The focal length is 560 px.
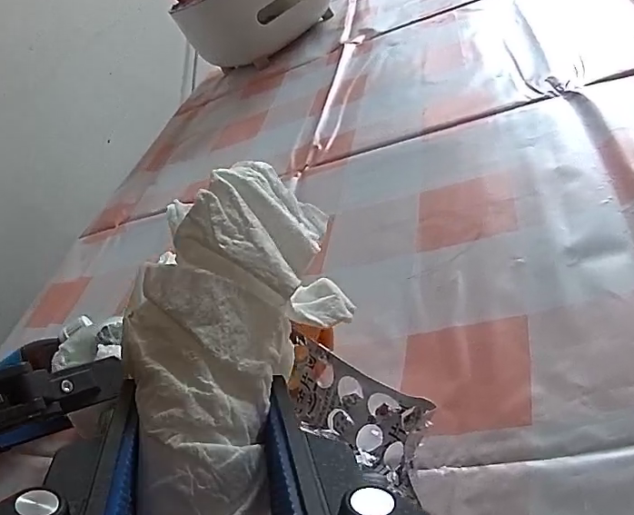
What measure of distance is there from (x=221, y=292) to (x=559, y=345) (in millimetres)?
157

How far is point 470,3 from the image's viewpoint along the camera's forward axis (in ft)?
1.79

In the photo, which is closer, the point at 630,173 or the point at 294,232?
the point at 294,232

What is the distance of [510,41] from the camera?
0.43 meters

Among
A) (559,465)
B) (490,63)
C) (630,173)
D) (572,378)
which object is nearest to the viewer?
(559,465)

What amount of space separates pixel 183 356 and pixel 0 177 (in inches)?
28.43

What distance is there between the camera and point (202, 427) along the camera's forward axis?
99 millimetres

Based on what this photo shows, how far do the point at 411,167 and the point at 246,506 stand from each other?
292 millimetres

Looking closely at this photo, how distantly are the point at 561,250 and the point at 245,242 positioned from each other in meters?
0.19

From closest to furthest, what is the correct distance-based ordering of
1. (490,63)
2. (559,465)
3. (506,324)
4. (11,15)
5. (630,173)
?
(559,465) → (506,324) → (630,173) → (490,63) → (11,15)

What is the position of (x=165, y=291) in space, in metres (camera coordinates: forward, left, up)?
(0.113, 0.031, -0.007)

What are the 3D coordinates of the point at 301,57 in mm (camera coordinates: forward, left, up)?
(645, 13, 239)

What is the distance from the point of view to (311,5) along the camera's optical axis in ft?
2.29

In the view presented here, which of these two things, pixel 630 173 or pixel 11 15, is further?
pixel 11 15

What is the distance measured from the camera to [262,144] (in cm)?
49.7

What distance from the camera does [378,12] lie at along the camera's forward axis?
65.7 centimetres

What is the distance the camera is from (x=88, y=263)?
0.47m

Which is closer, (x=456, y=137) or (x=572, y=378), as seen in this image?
(x=572, y=378)

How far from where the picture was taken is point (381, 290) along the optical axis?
28.6 cm

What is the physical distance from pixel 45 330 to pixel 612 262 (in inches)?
15.98

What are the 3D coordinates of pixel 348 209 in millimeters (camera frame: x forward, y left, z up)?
(357, -20, 30)

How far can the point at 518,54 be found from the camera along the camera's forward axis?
413 millimetres

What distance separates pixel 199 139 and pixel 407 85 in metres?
0.24
